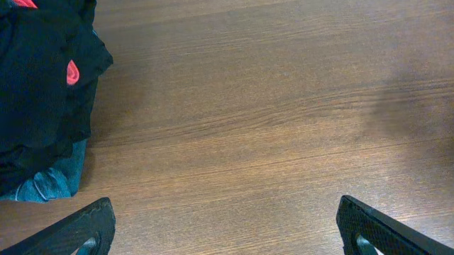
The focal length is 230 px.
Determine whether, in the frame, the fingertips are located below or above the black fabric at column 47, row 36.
Below
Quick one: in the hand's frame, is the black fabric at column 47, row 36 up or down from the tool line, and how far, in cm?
5.0 cm up
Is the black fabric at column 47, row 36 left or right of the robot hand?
Left
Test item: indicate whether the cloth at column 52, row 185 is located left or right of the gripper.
Left
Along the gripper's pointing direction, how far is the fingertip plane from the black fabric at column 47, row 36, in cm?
23.0 cm
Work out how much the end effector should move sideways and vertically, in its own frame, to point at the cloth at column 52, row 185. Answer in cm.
23.4 cm left, then 13.1 cm down
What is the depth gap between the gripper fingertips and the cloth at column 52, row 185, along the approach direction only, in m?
0.169 m
